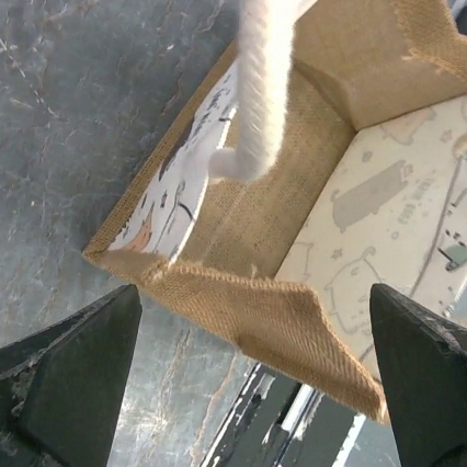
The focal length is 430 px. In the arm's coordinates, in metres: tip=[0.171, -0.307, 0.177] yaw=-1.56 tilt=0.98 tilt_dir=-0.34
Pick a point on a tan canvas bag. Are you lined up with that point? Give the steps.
Tan canvas bag: pixel (382, 55)
Where the gripper would land if lowered straight down: (147, 267)
Offset right in the image ≈ 0.114 m
Offset up in the image ≈ 0.127 m
Image right, in the arm's axes = (cos(yaw), sin(yaw)) = (cos(-1.56), sin(-1.56)) = (0.011, -1.000)
Image up, in the arm's axes = (-sin(yaw), cos(yaw)) = (1.000, 0.011)
Move = offset right × image right + offset up × image up = 0.114 × (0.011, -1.000) + 0.127 × (1.000, 0.011) = (0.128, -0.113) m
Target = tip + move = (0.171, -0.307) + (0.128, -0.113) = (0.299, -0.420) m
Length of the move = √(0.128² + (-0.113)²) = 0.171 m
Lined up (within 0.02 m)? 0.171 ≥ 0.02, so no
